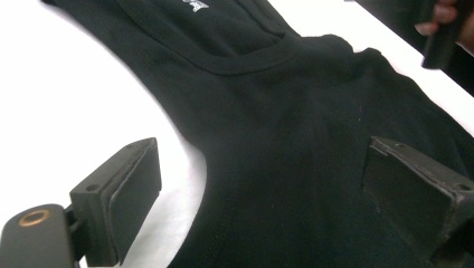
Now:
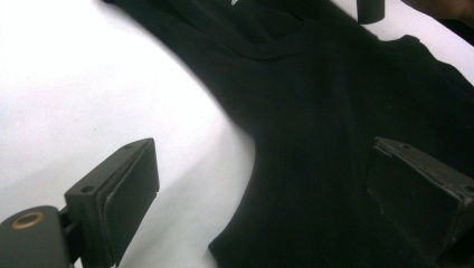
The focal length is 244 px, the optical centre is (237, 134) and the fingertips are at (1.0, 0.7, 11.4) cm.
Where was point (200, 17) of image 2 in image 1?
[155, 24]
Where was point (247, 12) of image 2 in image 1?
[210, 21]
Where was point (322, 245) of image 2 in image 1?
out of view
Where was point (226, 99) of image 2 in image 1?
[179, 116]
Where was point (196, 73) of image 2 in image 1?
[146, 84]
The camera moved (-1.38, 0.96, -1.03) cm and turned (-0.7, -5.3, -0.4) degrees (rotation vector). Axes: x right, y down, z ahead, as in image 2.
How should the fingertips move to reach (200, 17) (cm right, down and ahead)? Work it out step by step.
In image 1: (155, 24)
Lens distortion: small
Corrected for the turn = (155, 24) rotated by (0.7, 5.3, 0.4) degrees = (180, 23)
Parallax in x = 180 - 200 = -20 px
Pixels from centre = 180 - 237 = -57 px
Depth = (focal length · move right - pixels from centre · move ahead) / parallax = (244 · (-1.38) - (-57) · (-1.03)) / (-20) = (-336.72 - 58.71) / (-20) = -395.43 / (-20) = 19.8 cm
Right of the camera = (x - centre x) · depth / focal length = (200 - 237) · 19.8 / 244 = -3.0 cm
Down from the camera = (y - centre y) · depth / focal length = (17 - 134) · 19.8 / 244 = -9.5 cm
Offset = (right, down, depth) - fingertips = (-3.0, -9.5, 19.8) - (1.0, 0.7, 11.4) = (-4.0, -10.2, 8.4) cm
Is that point where the fingertips would close? no
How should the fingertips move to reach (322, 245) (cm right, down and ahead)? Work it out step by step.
In image 1: out of view, so can't triangulate
Depth by eye ≈ 12.9 cm
Right of the camera = (x - centre x) · depth / focal length = (322 - 237) · 12.9 / 244 = 4.5 cm
Down from the camera = (y - centre y) · depth / focal length = (245 - 134) · 12.9 / 244 = 5.9 cm
Offset = (right, down, depth) - fingertips = (4.5, 5.9, 12.9) - (1.0, 0.7, 11.4) = (3.5, 5.2, 1.5) cm
Is that point where the fingertips would close? no
